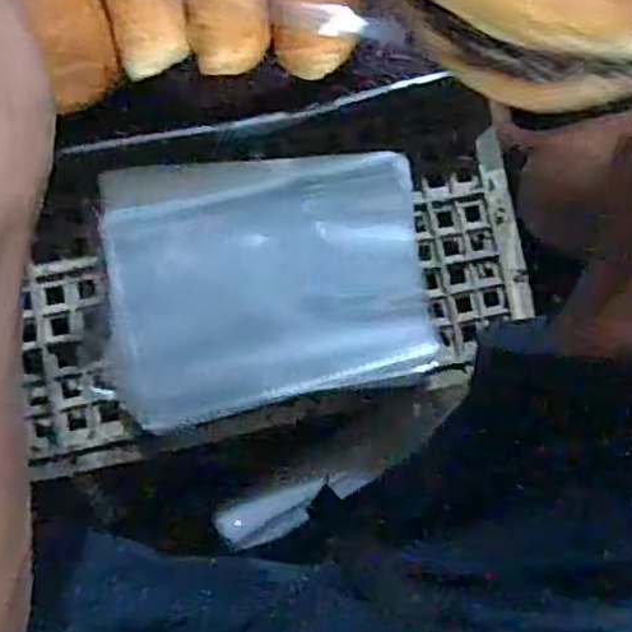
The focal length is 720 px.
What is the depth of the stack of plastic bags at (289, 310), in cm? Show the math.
Edge pixels: (106, 292), (426, 292)
True size ~ 22.5 cm
Size in pixels = 426 - 106 = 320 px
Depth = focal length * true size / size in pixels = 720 * 22.5 / 320 = 50.6 cm
